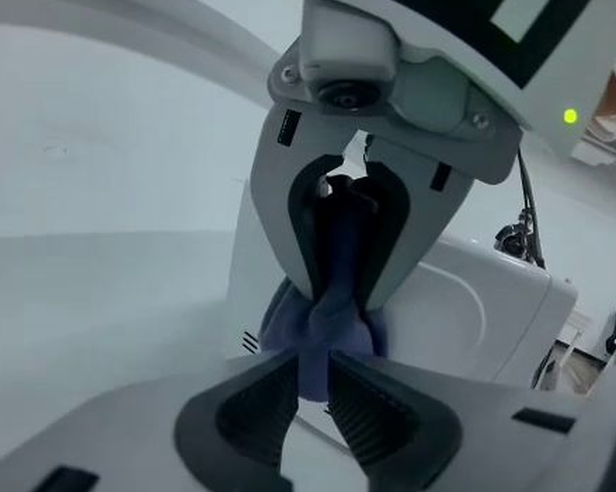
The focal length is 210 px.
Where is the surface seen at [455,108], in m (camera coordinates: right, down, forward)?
(0.059, -0.056, 0.066)

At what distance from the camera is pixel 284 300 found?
0.134 m

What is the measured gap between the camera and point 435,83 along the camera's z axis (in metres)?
0.063

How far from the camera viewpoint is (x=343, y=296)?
0.128m

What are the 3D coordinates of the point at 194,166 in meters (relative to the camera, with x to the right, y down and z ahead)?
(-0.431, -0.305, 0.730)

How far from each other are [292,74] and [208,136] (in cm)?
82.6

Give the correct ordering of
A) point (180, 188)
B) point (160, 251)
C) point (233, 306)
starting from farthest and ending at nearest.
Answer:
point (180, 188), point (160, 251), point (233, 306)

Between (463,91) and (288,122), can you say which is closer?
(463,91)

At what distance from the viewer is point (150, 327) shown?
29.2 cm

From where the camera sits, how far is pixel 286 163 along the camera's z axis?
0.105m

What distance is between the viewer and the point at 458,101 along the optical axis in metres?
0.064

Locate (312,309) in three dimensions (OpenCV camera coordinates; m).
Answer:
(0.003, 0.040, 0.131)

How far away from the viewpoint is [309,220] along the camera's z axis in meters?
0.124

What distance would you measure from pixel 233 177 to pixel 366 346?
0.917 meters

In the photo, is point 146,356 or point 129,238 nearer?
point 146,356

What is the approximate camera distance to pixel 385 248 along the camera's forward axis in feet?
0.378

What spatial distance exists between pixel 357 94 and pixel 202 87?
2.836 ft

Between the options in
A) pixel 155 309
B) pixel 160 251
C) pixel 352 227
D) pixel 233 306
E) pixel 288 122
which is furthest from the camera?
pixel 160 251

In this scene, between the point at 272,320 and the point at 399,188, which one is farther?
the point at 272,320

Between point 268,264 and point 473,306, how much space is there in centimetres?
17.8

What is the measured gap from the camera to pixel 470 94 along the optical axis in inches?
2.41

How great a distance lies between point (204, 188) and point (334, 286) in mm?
835

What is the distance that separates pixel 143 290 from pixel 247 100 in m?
0.818
